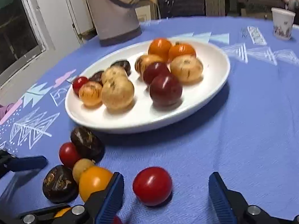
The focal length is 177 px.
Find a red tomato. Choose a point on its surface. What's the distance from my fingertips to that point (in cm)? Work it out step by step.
Where the fingertips would meet: pixel (166, 180), depth ≈ 12.9 cm
Red tomato: pixel (152, 186), depth ≈ 13.2 cm
Ahead = object depth - fingertip depth = 13.2 - 12.9 = 0.3 cm
Right of the fingertips ≈ -1.1 cm
Down from the fingertips ≈ 0.6 cm
Total distance = √(ahead² + right² + down²) = √(0.3² + (-1.1)² + 0.6²) = 1.3 cm
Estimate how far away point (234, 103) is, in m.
0.22
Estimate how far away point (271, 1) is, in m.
0.86
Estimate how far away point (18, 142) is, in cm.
25.3
